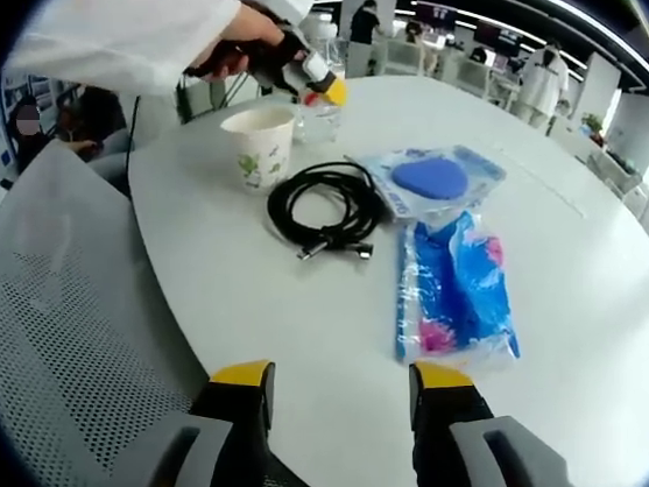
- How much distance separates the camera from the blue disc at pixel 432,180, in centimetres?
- I'd estimate 27.4 centimetres.
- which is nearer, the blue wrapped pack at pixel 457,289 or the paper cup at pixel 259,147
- The blue wrapped pack is nearer the lens.
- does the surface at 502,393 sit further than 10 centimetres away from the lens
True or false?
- True.
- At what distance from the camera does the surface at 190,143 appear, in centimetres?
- I'd say 35.9 centimetres.
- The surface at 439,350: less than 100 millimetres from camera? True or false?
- False.
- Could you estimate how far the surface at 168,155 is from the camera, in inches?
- Close to 13.3 inches.
